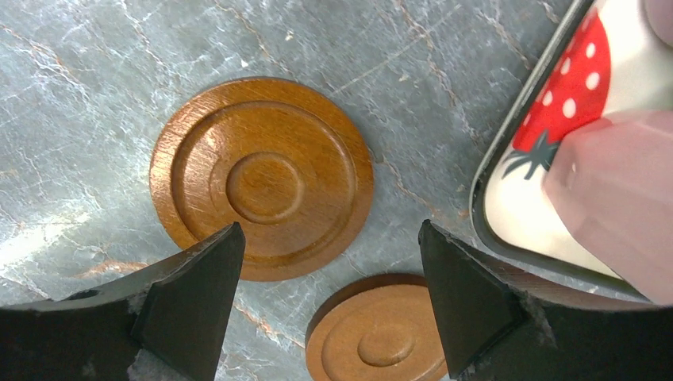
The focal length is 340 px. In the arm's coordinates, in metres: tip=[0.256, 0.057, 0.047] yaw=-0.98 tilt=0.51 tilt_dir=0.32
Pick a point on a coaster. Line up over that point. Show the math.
Coaster: at (260, 164)
Spot straight below the gripper: (322, 198)
Error right in the picture ≈ -0.030 m
Error up in the picture ≈ 0.019 m
Picture right, in the arm's axes = (cos(yaw), sin(yaw)) = (cos(-0.98), sin(-0.98)) = (0.557, -0.830)
Picture up, in the arm's axes = (-sin(yaw), cos(yaw)) = (0.830, 0.557)
Move = error right * picture right + error up * picture up = -0.030 * (0.557, -0.830) + 0.019 * (0.830, 0.557) = (-0.001, 0.035) m
New position = tip + move = (0.256, 0.057) + (-0.001, 0.035) = (0.255, 0.092) m
Distance to move = sqrt((-0.001)^2 + 0.035^2) = 0.035 m
Lined up already (within 0.02 m)? 0.035 >= 0.02, so no
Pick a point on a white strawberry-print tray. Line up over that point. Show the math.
White strawberry-print tray: at (609, 77)
Spot straight below the gripper: (322, 198)
Error right in the picture ≈ 0.151 m
Error up in the picture ≈ 0.059 m
Picture right, in the arm's axes = (cos(yaw), sin(yaw)) = (cos(-0.98), sin(-0.98)) = (0.557, -0.830)
Picture up, in the arm's axes = (-sin(yaw), cos(yaw)) = (0.830, 0.557)
Move = error right * picture right + error up * picture up = 0.151 * (0.557, -0.830) + 0.059 * (0.830, 0.557) = (0.133, -0.092) m
New position = tip + move = (0.256, 0.057) + (0.133, -0.092) = (0.389, -0.035) m
Distance to move = sqrt(0.133^2 + (-0.092)^2) = 0.162 m
Lined up already (within 0.02 m)? 0.162 >= 0.02, so no
